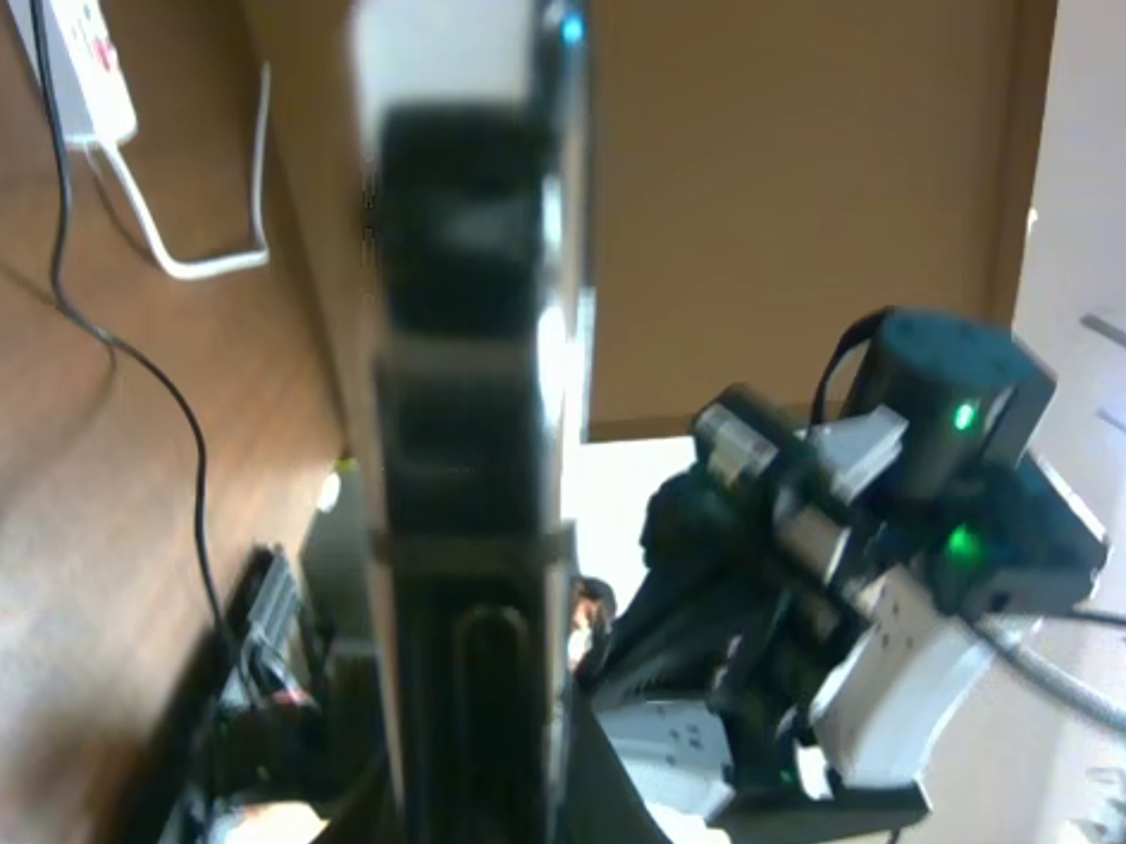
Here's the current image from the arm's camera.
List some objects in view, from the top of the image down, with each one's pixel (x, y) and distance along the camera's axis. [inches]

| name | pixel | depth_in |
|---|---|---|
| white power strip | [94, 101] | 17.7 |
| brown cardboard box | [771, 177] | 32.3 |

